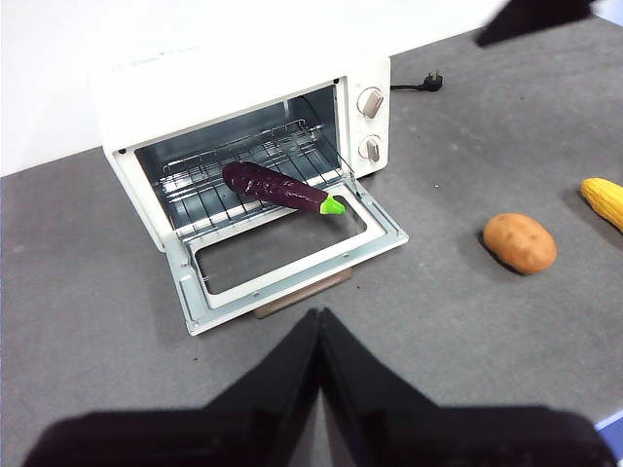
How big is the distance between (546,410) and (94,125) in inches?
36.17

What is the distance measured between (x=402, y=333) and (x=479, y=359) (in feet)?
0.288

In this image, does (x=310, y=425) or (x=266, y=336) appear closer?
(x=310, y=425)

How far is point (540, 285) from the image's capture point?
1.805ft

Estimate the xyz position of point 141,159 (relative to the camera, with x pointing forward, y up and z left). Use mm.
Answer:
(547, 93, 218)

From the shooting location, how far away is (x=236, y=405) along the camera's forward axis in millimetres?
79

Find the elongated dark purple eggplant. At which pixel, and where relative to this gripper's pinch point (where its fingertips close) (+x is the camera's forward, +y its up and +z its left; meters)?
(274, 187), offset (0.443, 0.090, 0.057)

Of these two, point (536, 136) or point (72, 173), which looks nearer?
point (536, 136)

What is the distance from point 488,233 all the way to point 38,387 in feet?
1.904

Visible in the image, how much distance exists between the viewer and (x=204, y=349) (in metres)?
0.534

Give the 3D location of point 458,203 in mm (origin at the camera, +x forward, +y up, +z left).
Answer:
(658, 45, -208)

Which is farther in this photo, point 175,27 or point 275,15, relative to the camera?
point 275,15

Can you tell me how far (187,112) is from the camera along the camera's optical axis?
0.515m

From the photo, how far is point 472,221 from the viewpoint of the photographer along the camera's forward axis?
633 mm

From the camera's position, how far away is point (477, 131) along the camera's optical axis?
770mm

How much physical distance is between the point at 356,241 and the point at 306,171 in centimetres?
17.1

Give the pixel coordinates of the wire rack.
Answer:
[216,202]

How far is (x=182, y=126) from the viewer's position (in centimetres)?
49.8

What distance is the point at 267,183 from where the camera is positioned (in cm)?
56.8
